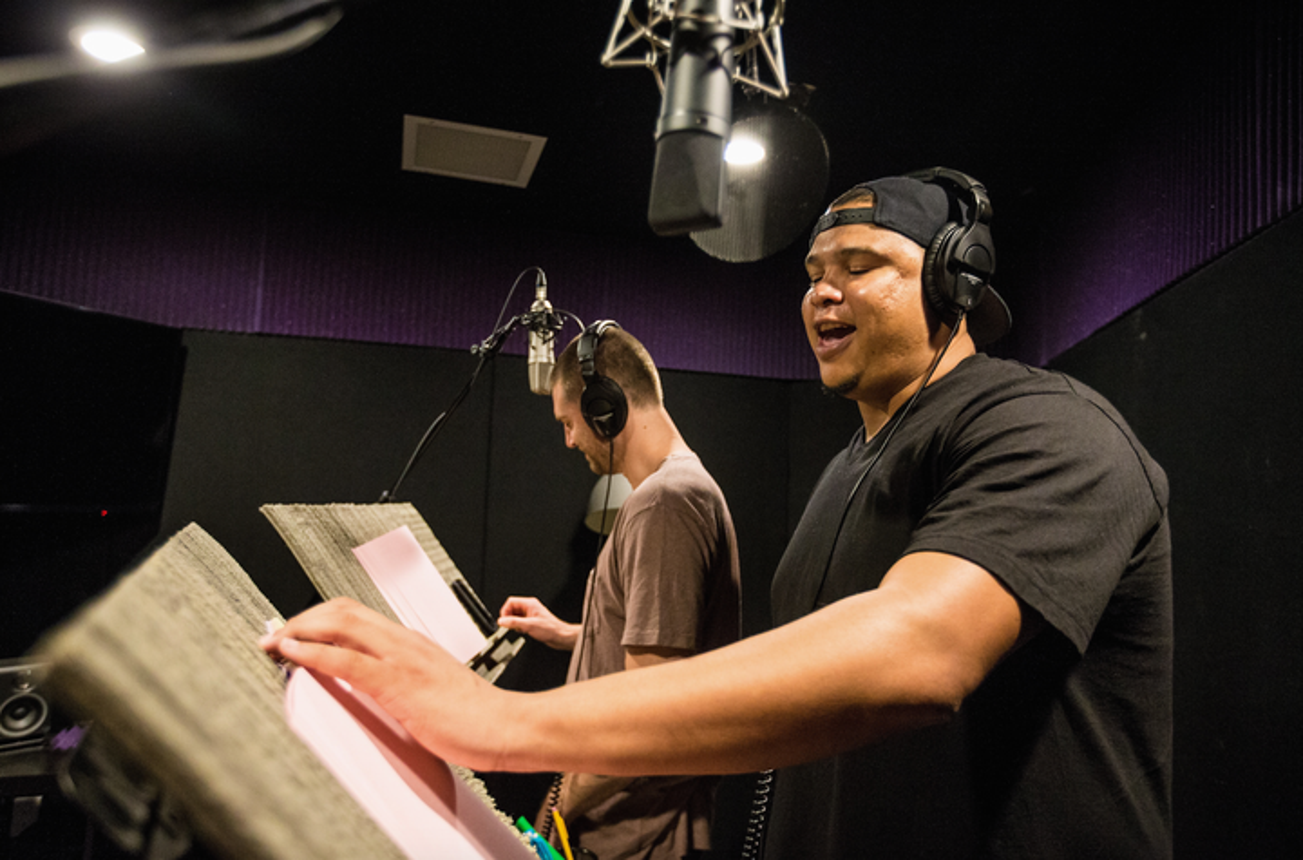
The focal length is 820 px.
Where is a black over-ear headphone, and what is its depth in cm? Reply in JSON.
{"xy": [958, 248], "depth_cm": 83.4}
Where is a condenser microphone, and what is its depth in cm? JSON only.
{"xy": [542, 339], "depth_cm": 131.9}
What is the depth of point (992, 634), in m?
0.54
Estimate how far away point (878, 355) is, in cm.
87.1
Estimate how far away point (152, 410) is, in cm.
163.6
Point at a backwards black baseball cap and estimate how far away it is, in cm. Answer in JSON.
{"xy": [923, 229], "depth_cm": 86.8}
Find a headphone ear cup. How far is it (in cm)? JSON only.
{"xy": [940, 274], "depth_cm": 84.2}
